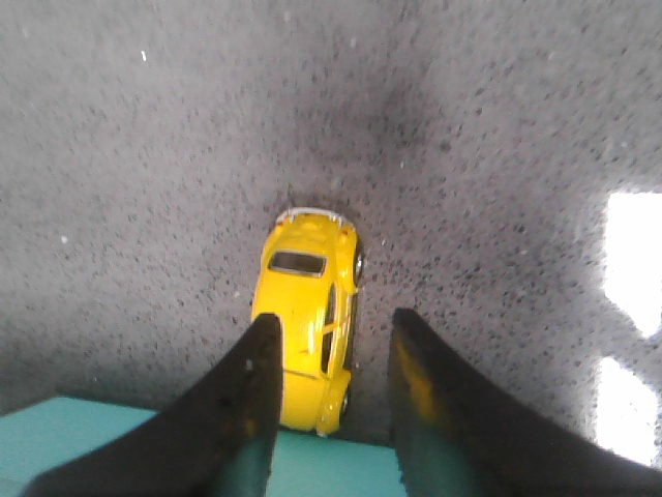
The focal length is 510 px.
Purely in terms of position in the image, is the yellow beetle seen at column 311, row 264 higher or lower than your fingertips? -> The yellow beetle seen at column 311, row 264 is higher in the image.
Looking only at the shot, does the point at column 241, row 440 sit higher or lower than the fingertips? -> In the shot, the point at column 241, row 440 appears lower than the fingertips.
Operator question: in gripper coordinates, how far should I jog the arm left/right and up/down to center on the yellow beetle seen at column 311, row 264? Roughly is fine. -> It's 1 cm to the left and 2 cm down.
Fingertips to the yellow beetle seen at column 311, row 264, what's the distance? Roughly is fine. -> The gap is 11 cm.
